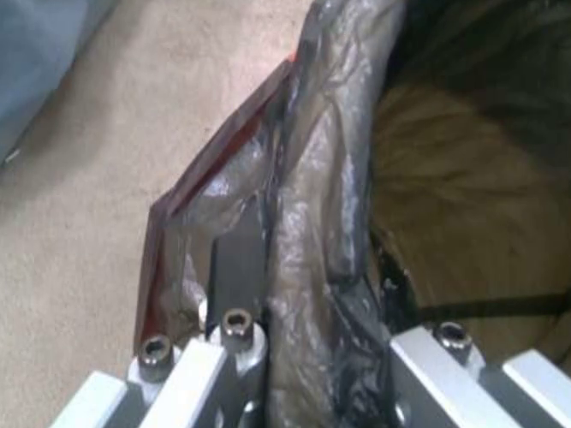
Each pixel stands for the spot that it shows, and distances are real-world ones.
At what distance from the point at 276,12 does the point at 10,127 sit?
23.28 inches

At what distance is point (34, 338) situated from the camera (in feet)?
1.43

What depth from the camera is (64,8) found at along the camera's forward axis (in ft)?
1.58

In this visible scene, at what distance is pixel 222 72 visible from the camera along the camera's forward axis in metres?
0.77

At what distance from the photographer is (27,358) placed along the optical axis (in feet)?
1.39

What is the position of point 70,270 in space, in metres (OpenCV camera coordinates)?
(-0.264, 0.052, 0.490)

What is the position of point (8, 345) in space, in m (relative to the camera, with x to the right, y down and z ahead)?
(-0.302, 0.108, 0.426)

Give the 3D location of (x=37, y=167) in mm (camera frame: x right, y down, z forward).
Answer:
(-348, -49, 552)

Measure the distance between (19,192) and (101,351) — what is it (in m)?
0.22

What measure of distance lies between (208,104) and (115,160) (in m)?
0.18

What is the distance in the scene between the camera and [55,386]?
418mm

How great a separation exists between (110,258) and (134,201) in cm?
7.9

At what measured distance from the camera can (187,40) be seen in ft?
2.61

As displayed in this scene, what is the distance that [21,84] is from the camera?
414mm

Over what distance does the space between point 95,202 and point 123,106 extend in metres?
0.16

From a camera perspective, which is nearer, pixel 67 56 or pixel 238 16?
pixel 67 56

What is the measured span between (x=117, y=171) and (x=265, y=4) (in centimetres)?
50.7

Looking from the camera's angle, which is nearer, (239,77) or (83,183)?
(83,183)

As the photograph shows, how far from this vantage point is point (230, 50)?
2.674 feet

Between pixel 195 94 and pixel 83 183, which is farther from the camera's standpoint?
pixel 195 94

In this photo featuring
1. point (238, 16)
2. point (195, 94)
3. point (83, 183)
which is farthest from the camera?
point (238, 16)

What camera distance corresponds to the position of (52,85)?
0.45 meters

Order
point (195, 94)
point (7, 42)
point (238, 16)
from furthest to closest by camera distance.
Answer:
1. point (238, 16)
2. point (195, 94)
3. point (7, 42)
